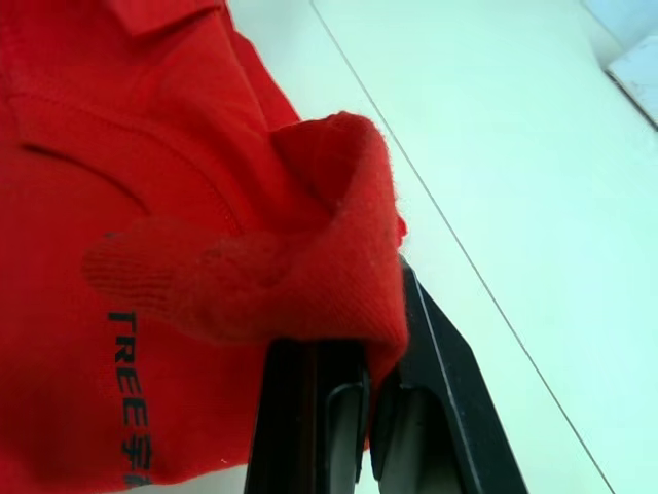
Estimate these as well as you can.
Q: The surface at <362, 313> is how far from the camera? [inches] Number only.
A: 2.4
Q: Compute the depth of the surface at <337, 64> in camera coordinates. [inches] Number only.
A: 10.5
Q: What is the depth value of the surface at <362, 20>? [inches] Number only.
A: 12.0
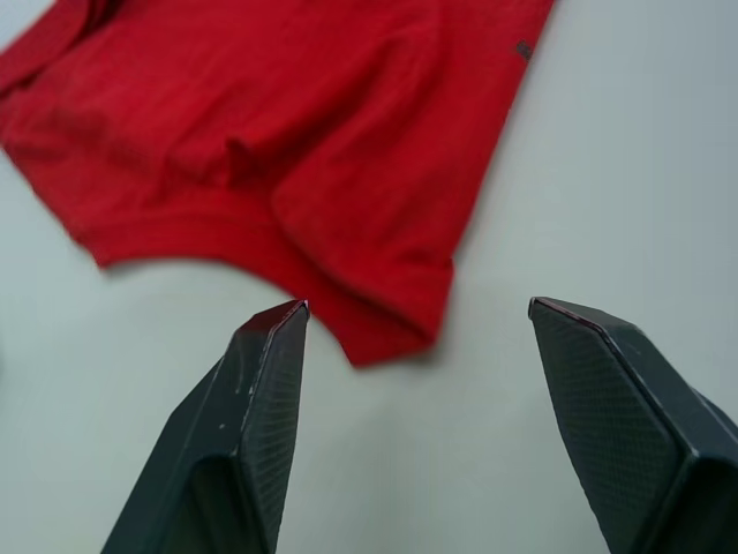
Q: The t-shirt at pixel <290, 126> is how far from the camera? [inches] Number only.
A: 6.1
Q: Compute the depth of the surface at <331, 150> in camera coordinates. [inches] Number only.
A: 5.9
Q: What is the depth value of the surface at <446, 331>? [inches] Number only.
A: 5.3
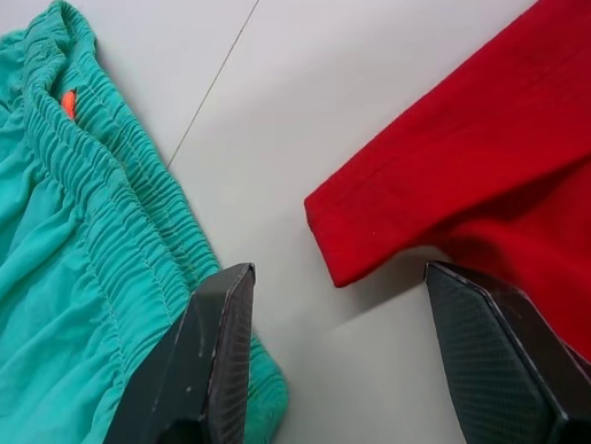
Q: The surface at <149, 141> is how far from the camera? [inches] Number only.
A: 6.3
Q: Compute the depth of the pale worktop at pixel <302, 102> in camera coordinates. [inches] Number only.
A: 5.4
Q: What is the depth value of the red t-shirt at pixel <520, 161>? [inches] Number only.
A: 3.5
